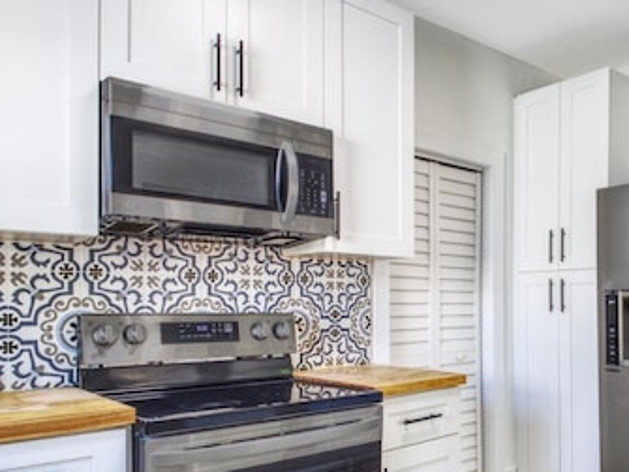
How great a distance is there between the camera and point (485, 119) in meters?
3.52

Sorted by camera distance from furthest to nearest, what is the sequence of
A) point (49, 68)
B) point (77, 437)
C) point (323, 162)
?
1. point (323, 162)
2. point (49, 68)
3. point (77, 437)

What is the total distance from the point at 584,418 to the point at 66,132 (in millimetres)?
2839

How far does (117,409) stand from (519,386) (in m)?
2.61

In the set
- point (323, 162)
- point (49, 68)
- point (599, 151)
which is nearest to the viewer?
point (49, 68)

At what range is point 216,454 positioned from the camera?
159 cm

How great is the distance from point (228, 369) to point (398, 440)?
0.68m

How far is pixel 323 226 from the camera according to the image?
222 centimetres

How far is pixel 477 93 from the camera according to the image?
3493 mm

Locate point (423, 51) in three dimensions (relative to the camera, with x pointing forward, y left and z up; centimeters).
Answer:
(323, -57, 94)

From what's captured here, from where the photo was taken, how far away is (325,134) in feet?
7.40

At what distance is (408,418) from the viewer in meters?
2.16

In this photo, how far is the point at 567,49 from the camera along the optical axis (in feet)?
11.6

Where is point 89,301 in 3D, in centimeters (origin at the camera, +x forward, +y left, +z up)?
(204, 74, -22)

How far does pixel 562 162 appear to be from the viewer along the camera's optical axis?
3407mm

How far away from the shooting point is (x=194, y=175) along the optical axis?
6.39ft

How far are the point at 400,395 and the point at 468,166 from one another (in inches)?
69.6

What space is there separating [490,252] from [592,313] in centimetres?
65

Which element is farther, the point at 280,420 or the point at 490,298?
the point at 490,298

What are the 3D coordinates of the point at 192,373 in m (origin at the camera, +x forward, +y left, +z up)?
(2.16, 0.43, -0.49)

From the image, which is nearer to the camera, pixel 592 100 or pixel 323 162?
pixel 323 162

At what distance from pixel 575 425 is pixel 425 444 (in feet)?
4.66

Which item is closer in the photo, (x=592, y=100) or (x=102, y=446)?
(x=102, y=446)
